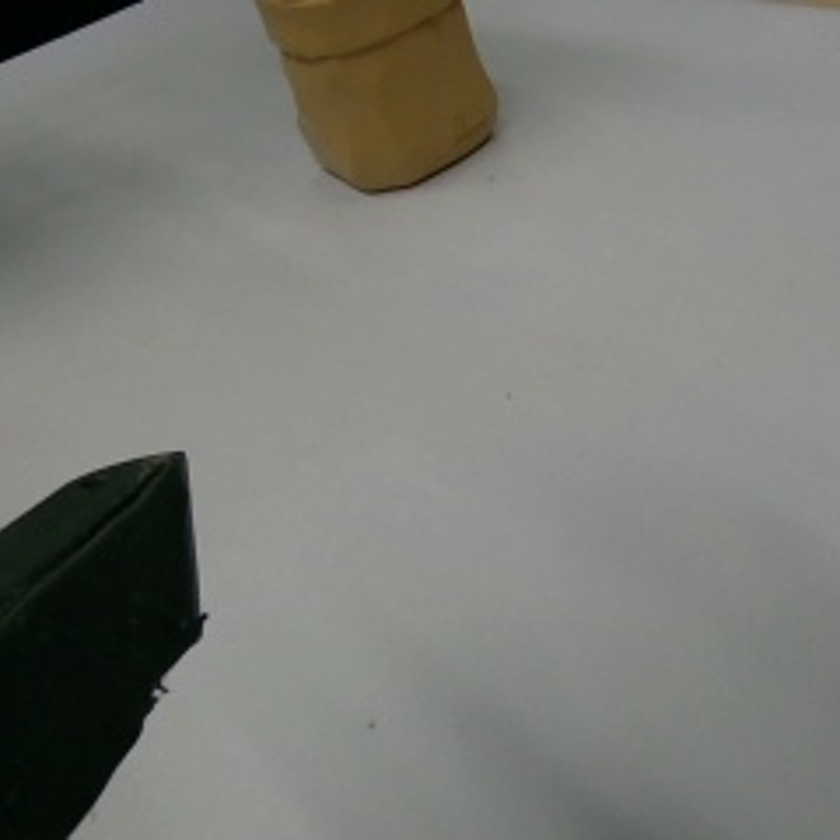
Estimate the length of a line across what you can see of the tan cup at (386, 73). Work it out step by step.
Actual size ≈ 7.4 cm
Edges: (299, 105), (474, 42)
Apparent size = √((474 − 299)² + (105 − 42)²) = 186 px
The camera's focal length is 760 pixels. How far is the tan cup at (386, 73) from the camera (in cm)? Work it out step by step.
Depth = focal length × actual size / apparent size = 760 × 7.4 / 186 = 30.2 cm
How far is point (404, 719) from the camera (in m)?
0.164
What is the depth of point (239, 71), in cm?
45.6
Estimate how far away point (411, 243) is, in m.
0.291
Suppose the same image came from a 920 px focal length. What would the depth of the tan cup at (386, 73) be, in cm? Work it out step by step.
Depth = focal length × actual size / apparent size = 920 × 7.4 / 186 = 36.6 cm
